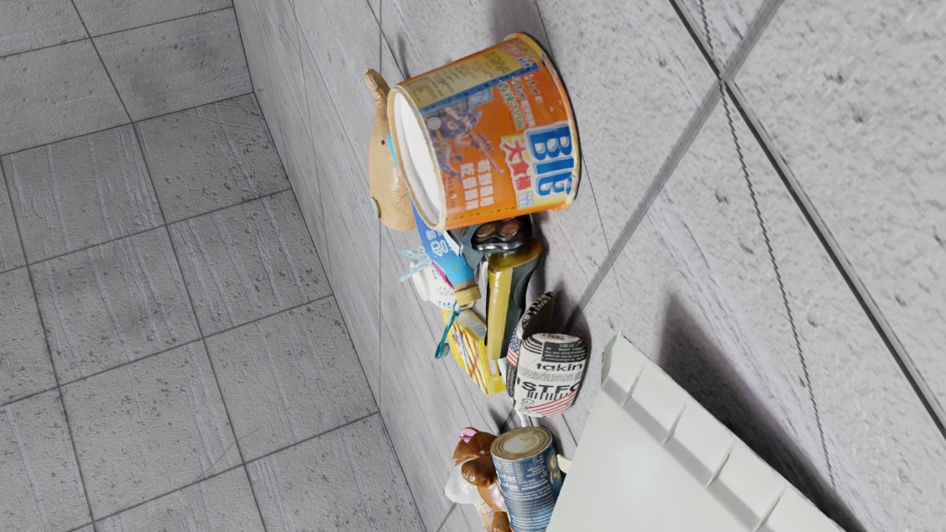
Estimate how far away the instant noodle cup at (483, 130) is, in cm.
62.6
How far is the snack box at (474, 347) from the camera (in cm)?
105.1
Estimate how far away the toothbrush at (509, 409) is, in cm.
96.5
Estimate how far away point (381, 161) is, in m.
0.948
